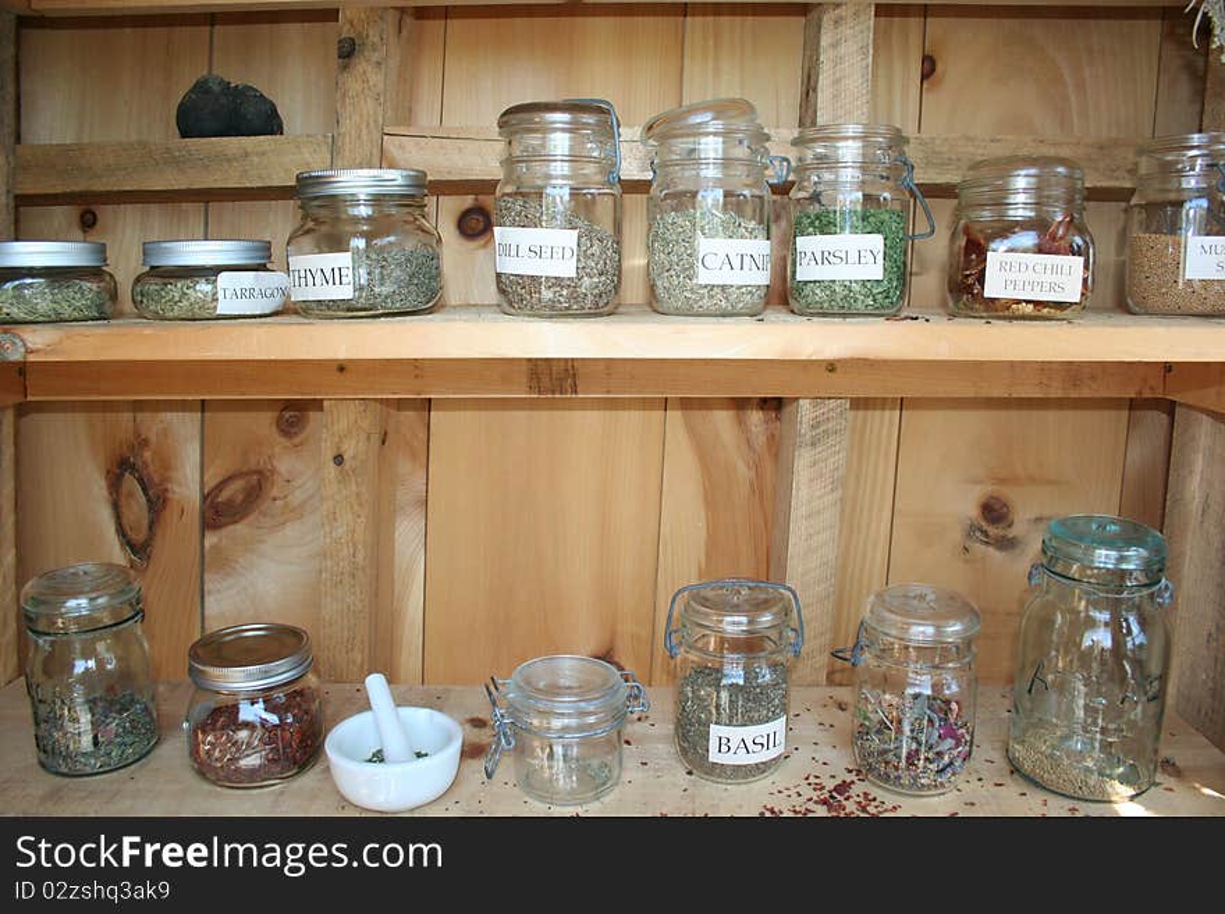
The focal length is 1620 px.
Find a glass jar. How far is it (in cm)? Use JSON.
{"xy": [1092, 660], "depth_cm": 117.6}
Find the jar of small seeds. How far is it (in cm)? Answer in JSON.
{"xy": [709, 207], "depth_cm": 110.1}
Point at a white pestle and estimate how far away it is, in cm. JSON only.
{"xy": [389, 721], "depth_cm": 113.2}
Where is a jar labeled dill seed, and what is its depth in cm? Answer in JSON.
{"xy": [560, 210], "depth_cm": 108.3}
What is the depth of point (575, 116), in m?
1.094
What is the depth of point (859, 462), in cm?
129.6
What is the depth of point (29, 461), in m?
1.310
